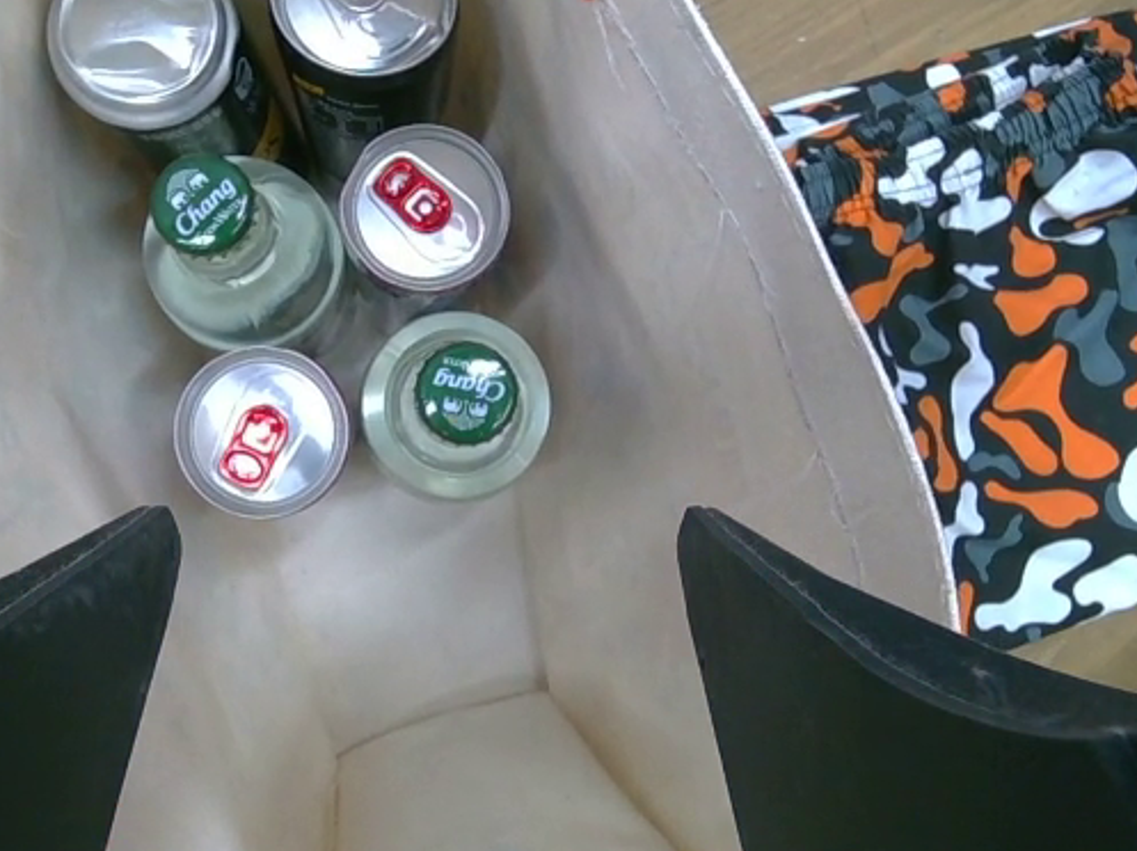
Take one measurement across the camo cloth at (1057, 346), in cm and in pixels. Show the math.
Real size ~ 26.5 cm
Endpoints: (975, 52), (1130, 605)
Size in pixels = sqrt((1130 - 975)**2 + (605 - 52)**2) = 574 px
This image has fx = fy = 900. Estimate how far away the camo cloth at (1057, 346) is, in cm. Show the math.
Distance = focal length * real size / size in pixels = 900 * 26.5 / 574 = 41.6 cm
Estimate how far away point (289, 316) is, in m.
0.287
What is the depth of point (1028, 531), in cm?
39.8
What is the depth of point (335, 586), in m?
0.395
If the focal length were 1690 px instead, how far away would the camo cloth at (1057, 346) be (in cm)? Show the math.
Distance = focal length * real size / size in pixels = 1690 * 26.5 / 574 = 78.0 cm
